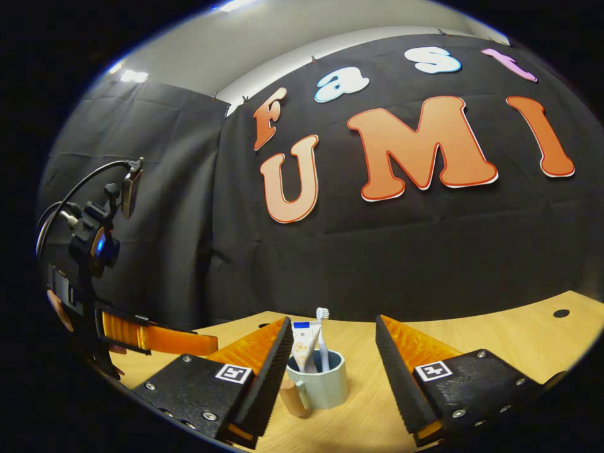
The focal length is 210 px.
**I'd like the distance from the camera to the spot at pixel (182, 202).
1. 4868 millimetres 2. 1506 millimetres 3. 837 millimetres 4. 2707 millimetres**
3

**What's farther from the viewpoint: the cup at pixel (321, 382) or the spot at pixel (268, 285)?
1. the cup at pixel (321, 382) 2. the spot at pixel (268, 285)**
2

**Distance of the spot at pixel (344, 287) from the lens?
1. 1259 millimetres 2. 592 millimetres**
2

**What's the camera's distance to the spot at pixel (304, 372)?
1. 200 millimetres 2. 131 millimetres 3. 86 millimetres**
1

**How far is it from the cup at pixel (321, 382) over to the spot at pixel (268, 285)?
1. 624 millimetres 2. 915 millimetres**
1

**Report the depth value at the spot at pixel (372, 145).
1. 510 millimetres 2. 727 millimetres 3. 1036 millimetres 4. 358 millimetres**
1

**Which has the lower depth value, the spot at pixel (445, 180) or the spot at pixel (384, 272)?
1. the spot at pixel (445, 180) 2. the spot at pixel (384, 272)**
1

